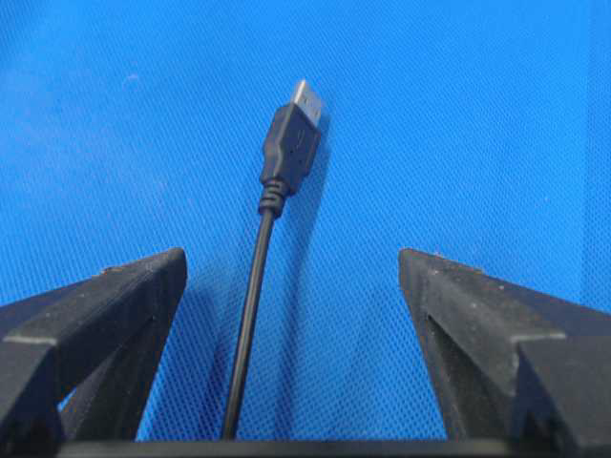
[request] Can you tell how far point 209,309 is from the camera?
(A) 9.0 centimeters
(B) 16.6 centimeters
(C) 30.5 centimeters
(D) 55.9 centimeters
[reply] (B)
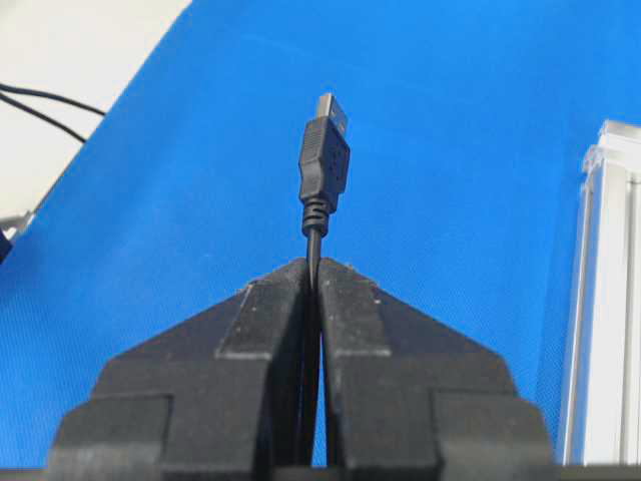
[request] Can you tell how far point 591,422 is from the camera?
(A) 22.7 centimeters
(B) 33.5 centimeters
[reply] (A)
